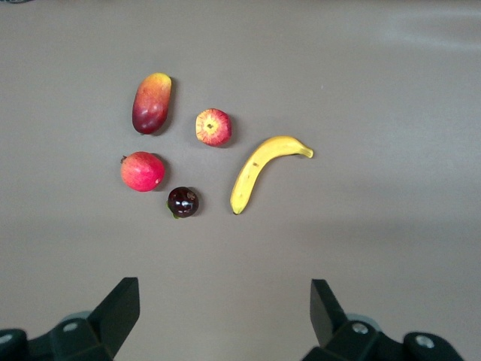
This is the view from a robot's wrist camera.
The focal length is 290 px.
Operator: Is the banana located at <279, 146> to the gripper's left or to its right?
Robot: right
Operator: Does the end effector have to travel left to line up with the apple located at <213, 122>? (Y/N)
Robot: Y
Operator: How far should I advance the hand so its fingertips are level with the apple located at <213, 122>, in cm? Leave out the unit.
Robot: 37.3
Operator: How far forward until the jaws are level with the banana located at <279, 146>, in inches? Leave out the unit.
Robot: 15.4
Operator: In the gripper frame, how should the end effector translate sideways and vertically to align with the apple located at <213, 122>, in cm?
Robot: 4.4 to the left, 14.1 up
